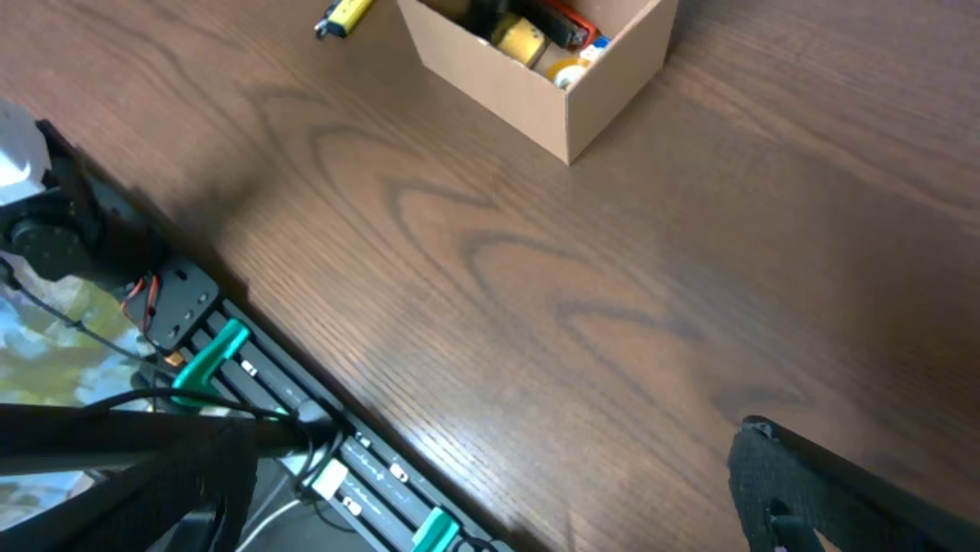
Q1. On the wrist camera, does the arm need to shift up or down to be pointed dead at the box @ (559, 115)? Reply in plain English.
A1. In the wrist camera frame, the gripper points at the box by going up.

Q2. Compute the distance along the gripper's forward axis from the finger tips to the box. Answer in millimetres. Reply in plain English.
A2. The approach-axis offset between the TCP and the box is 331 millimetres.

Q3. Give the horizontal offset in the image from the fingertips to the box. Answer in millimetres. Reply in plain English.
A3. Laterally, the box lies away from the gripper tips by 55 millimetres to the right.

